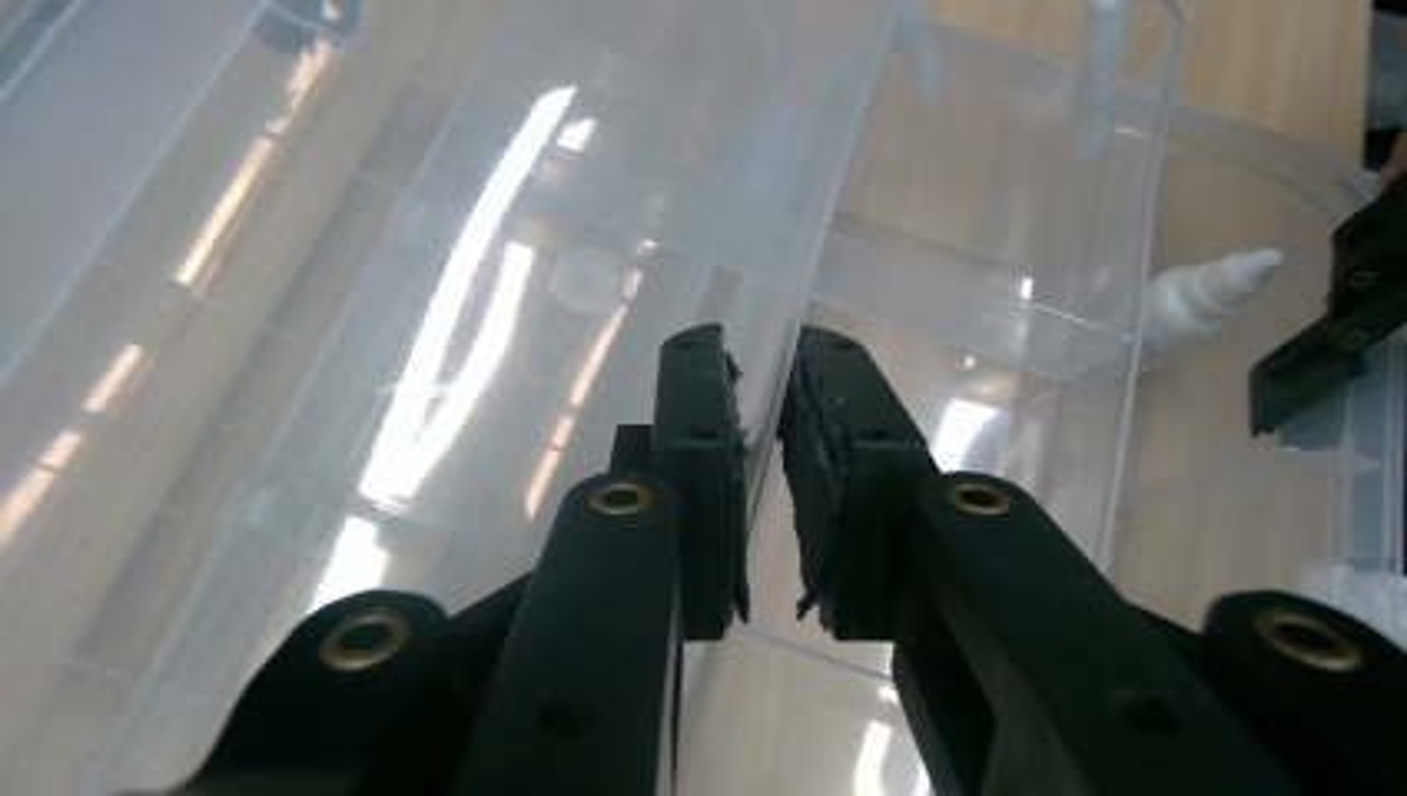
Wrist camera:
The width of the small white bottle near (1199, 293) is 0.9 in.
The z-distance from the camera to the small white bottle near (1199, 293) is 9.9 in.
